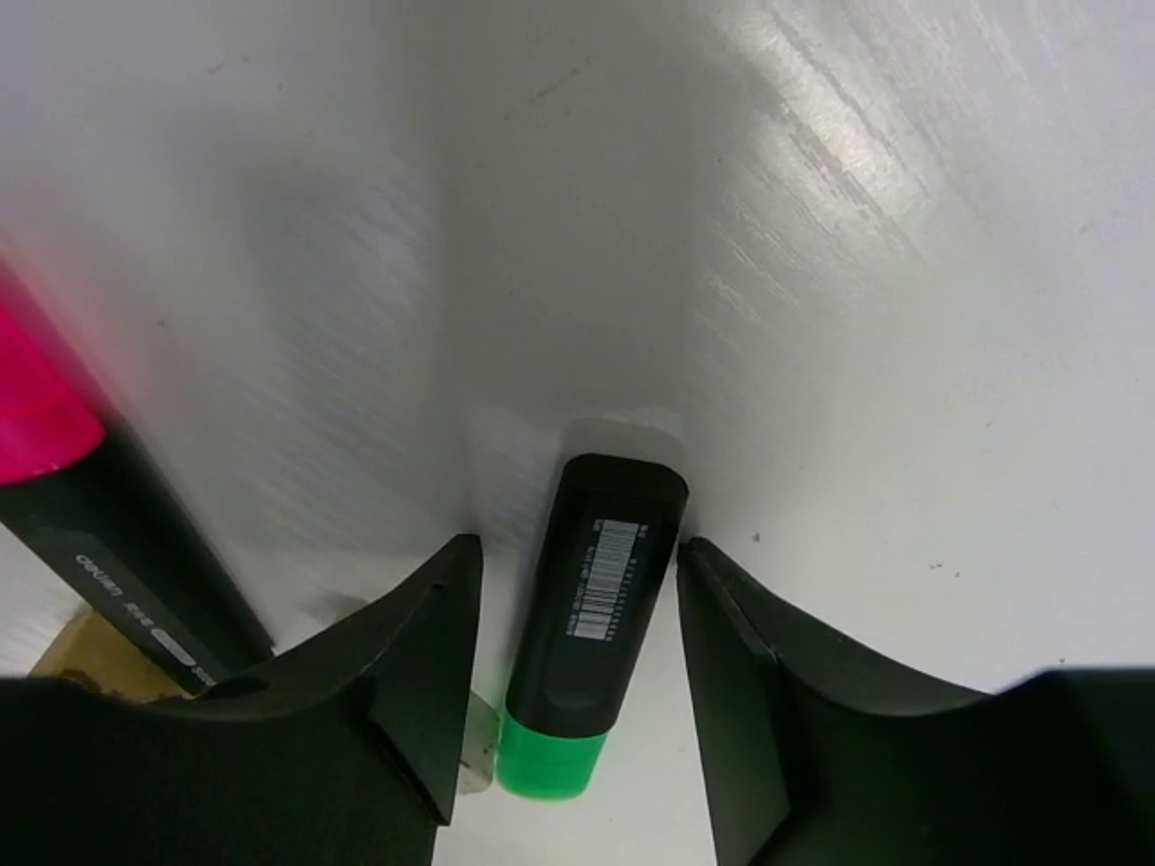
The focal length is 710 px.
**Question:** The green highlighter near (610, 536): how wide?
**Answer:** About 0.024 meters, judging by the image.

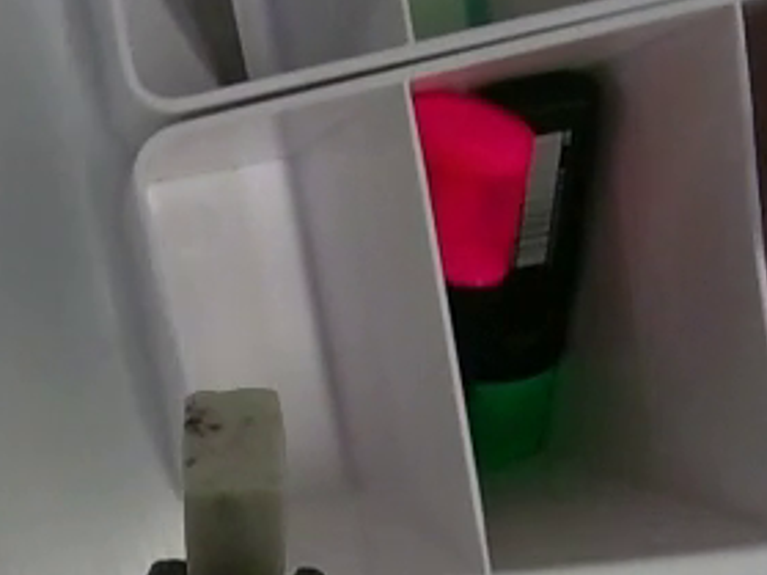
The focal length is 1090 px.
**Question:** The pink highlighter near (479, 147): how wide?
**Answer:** About 0.018 meters, judging by the image.

